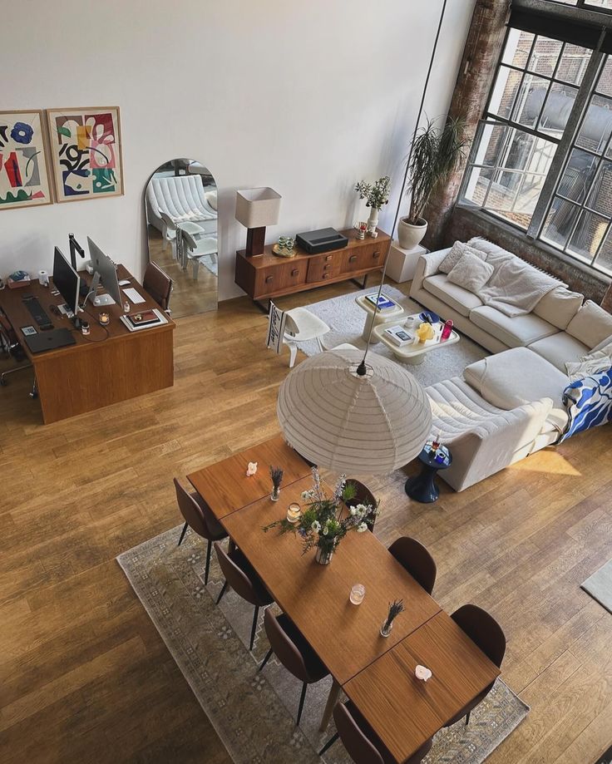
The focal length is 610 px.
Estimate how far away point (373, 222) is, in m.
7.539
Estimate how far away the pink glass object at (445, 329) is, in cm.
635.2
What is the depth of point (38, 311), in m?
5.377
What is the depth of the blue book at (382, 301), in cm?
670.3
